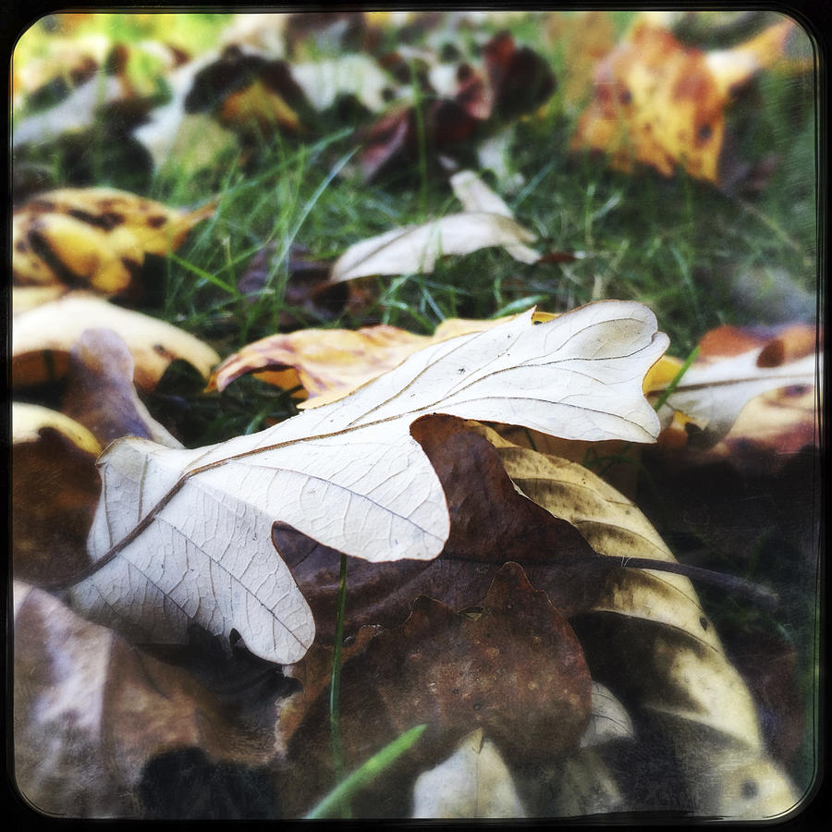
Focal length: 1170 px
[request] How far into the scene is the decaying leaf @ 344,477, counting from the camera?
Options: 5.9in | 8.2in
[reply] 8.2in
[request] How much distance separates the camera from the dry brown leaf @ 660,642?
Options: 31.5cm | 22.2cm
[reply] 22.2cm
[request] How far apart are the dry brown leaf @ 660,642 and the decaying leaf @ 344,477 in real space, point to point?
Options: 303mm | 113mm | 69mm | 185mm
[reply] 69mm
